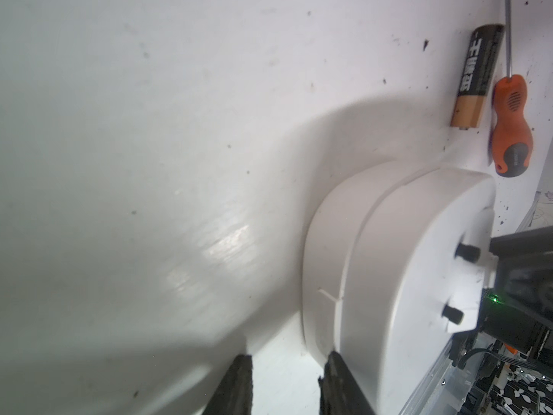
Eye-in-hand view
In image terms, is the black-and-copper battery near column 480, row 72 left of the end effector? No
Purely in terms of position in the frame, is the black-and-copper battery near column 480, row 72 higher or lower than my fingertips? The black-and-copper battery near column 480, row 72 is higher in the frame.
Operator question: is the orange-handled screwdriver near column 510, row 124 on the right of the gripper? Yes
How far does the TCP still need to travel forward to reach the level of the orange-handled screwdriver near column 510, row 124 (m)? 0.143 m in the pointing direction.
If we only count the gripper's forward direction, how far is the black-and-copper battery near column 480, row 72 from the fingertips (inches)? Something like 3.8 in.
